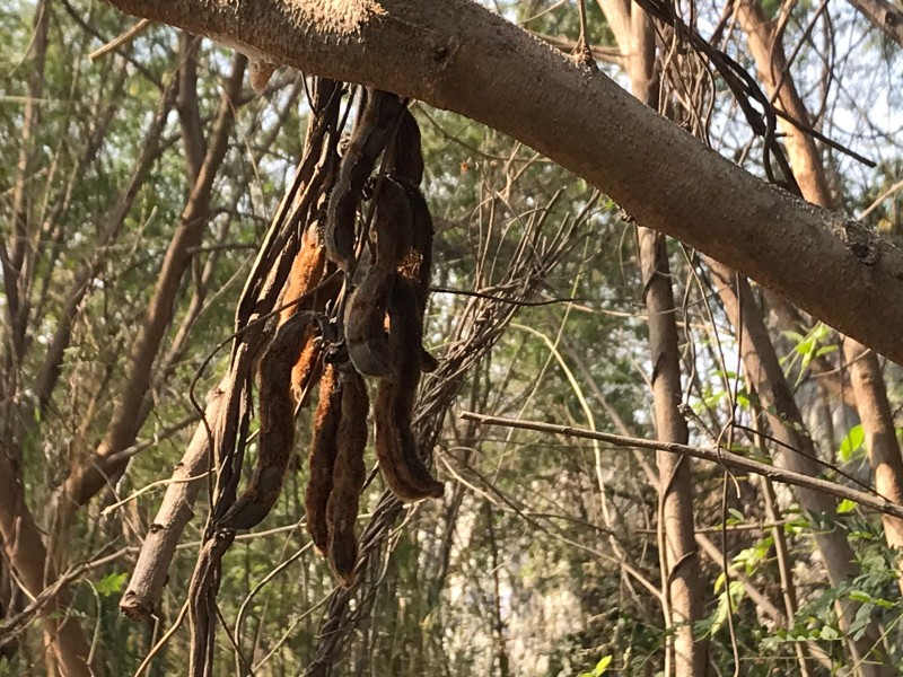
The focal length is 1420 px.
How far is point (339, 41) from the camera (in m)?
0.445
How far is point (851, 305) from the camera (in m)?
0.472
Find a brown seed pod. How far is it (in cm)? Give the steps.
Location: (403, 403)
Edges: (401, 277), (403, 500)
Apparent size = √((403 - 401)² + (500 - 277)²) = 223 px
Actual size ≈ 8.0 cm
Depth = focal length · actual size / apparent size = 1420 · 8.0 / 223 = 50.9 cm
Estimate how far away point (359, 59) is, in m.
0.446
